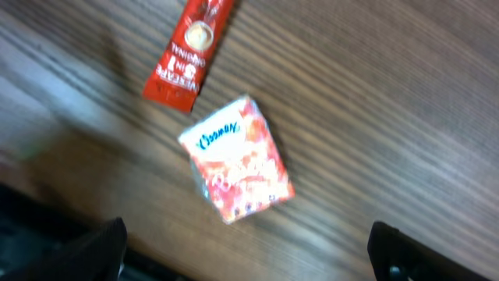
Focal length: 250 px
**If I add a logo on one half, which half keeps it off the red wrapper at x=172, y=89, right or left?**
Right.

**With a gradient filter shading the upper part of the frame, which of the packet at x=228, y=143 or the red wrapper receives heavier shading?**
The red wrapper.

